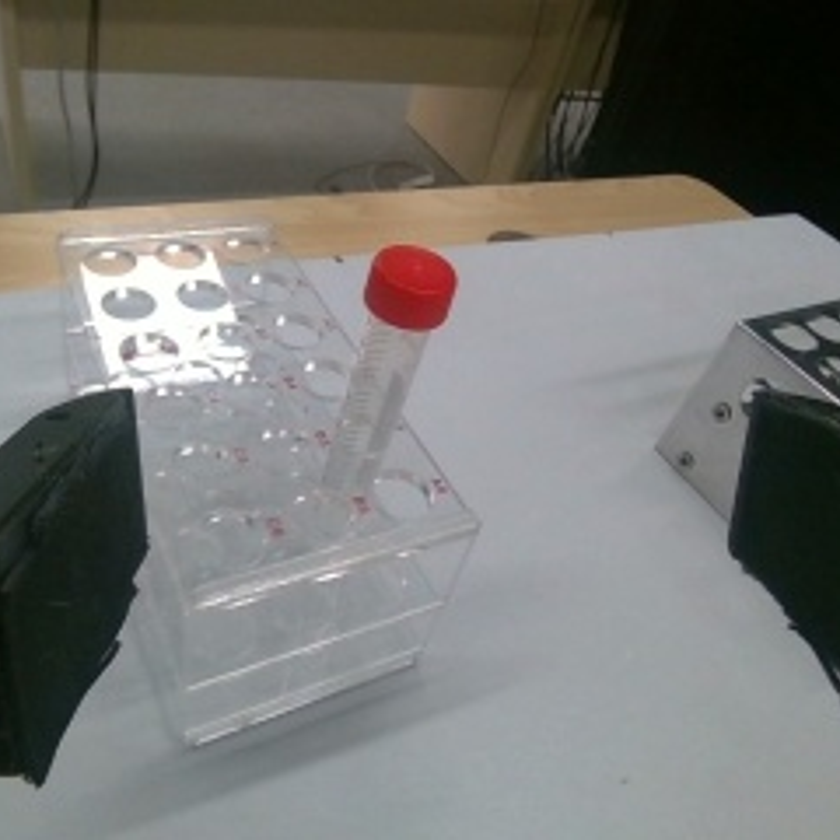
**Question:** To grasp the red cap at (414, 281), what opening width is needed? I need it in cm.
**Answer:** 1.9 cm.

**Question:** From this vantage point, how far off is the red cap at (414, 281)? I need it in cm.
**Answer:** 17.5 cm.

